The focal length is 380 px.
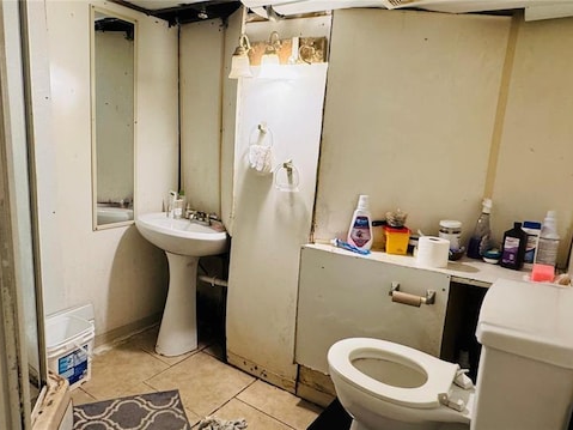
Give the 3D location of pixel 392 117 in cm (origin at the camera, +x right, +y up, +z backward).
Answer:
(46, 42, -168)

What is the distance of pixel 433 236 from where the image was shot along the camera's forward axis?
67.2 inches

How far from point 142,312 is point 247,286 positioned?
34.3 inches

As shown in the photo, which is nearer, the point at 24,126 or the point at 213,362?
the point at 24,126

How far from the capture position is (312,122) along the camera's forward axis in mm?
1715

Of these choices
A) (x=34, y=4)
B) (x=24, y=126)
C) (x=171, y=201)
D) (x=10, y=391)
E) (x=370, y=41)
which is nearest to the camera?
(x=10, y=391)

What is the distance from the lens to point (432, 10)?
61.2 inches

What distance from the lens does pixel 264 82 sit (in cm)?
179

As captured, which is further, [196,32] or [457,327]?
[196,32]

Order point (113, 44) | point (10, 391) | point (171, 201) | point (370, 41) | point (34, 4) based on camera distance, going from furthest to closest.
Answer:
point (171, 201) → point (113, 44) → point (370, 41) → point (34, 4) → point (10, 391)

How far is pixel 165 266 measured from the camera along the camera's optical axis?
251 cm

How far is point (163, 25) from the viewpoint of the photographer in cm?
220

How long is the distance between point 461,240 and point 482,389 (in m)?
0.88

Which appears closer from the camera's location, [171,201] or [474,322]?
[474,322]

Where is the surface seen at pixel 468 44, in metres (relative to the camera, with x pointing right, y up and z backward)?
(0.72, 0.68, -1.55)

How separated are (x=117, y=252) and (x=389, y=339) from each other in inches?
61.9

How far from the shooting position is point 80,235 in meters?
1.99

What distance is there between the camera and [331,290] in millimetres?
1709

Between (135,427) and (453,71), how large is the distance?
2.02 metres

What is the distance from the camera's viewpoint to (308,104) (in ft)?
5.62

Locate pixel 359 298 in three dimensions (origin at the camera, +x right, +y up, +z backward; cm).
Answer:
(31, -36, -164)

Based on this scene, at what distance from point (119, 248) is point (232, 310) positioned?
78 cm

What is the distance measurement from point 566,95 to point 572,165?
264 millimetres
